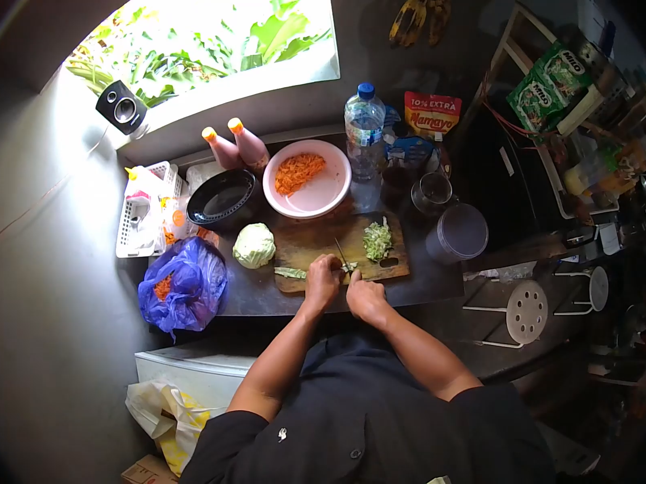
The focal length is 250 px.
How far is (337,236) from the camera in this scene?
645mm

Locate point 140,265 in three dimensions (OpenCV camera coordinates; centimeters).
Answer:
(-64.0, 8.2, 69.7)

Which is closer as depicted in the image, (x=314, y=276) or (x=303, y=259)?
(x=314, y=276)

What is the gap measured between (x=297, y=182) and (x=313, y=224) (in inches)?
5.28

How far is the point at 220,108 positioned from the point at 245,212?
0.301 m

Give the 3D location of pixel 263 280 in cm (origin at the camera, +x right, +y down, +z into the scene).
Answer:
(-16.2, 10.6, 65.7)

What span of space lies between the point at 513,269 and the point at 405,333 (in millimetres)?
848

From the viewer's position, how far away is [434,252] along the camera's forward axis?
59.6 cm

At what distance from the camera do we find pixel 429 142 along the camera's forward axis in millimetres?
557

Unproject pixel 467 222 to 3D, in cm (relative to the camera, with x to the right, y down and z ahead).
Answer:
(32.0, -4.5, 48.0)

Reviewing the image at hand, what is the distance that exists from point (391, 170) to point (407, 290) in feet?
1.010

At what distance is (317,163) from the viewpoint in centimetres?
68.2

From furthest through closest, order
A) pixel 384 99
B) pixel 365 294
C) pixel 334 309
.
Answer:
1. pixel 334 309
2. pixel 384 99
3. pixel 365 294

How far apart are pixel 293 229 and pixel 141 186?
0.502 metres

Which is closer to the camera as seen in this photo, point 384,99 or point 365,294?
point 365,294

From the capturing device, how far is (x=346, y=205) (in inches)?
26.74

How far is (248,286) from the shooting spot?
66.3 centimetres

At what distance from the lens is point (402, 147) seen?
1.829 ft

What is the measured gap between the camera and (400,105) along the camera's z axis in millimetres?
590

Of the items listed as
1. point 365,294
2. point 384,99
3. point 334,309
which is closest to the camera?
point 365,294

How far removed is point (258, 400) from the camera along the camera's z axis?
32.6 cm

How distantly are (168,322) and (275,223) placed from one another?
409mm
